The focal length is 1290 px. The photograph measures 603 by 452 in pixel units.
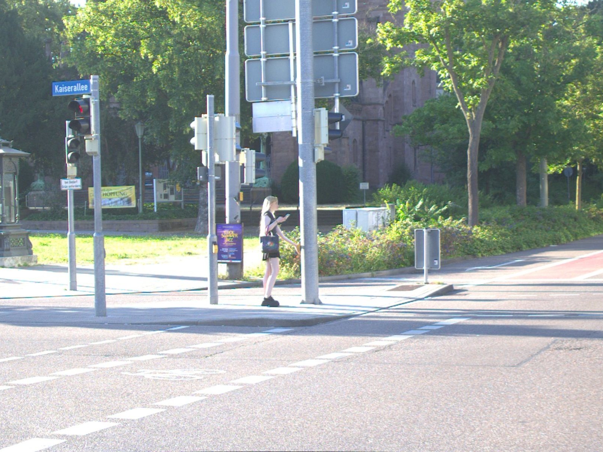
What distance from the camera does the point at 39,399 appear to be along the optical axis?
10.3m

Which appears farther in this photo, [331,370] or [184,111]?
[184,111]

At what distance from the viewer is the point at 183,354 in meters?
13.8

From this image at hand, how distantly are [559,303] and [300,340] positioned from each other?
6706 mm

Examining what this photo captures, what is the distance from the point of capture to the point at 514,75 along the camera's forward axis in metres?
52.0

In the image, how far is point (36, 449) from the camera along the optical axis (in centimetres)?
818

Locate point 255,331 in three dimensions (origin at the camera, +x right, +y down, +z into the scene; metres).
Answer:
(-0.59, 1.36, 16.66)

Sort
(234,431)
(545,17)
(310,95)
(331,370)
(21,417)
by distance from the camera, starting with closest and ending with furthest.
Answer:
(234,431), (21,417), (331,370), (310,95), (545,17)

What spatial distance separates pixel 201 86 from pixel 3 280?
2364cm

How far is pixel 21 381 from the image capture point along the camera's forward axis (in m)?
11.6

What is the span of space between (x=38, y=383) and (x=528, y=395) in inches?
168

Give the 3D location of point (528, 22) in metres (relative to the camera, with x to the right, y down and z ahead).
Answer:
(7.01, -6.24, 39.92)

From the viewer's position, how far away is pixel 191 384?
37.2ft

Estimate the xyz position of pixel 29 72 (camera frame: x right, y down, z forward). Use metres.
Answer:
(-13.70, -7.66, 64.80)

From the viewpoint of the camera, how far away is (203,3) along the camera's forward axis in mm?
51917

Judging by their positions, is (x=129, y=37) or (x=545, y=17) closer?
(x=545, y=17)

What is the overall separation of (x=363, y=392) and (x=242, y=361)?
2.68 m

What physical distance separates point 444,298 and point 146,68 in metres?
33.9

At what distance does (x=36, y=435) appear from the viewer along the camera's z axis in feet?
28.4

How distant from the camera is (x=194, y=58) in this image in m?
51.4

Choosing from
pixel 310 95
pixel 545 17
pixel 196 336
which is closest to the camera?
pixel 196 336

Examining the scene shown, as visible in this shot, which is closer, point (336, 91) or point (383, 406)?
point (383, 406)

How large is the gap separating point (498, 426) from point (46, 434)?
3.09m
